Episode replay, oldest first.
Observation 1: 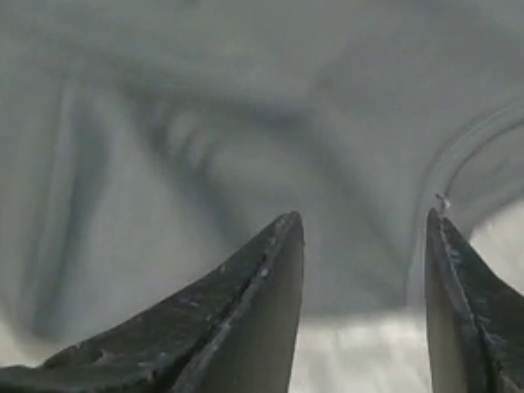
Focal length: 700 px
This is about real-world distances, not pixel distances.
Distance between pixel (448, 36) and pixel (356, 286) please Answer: 126 mm
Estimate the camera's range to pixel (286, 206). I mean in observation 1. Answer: 327 mm
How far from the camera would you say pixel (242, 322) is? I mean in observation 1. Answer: 98 mm
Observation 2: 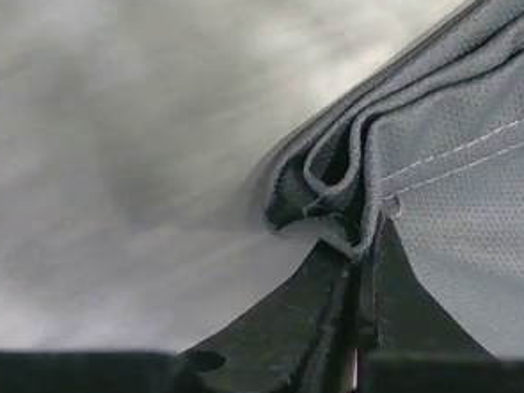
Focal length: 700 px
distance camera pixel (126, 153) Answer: 136 mm
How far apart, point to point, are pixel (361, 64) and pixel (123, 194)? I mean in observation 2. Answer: 52 mm
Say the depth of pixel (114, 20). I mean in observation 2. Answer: 123 mm
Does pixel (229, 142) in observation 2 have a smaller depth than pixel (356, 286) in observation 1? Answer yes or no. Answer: Yes
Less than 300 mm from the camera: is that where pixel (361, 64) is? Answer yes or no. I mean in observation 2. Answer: Yes
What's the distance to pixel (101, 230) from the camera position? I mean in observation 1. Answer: 330 mm
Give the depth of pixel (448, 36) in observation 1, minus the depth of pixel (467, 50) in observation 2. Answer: 180 mm
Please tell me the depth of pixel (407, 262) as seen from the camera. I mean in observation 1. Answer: 330 mm
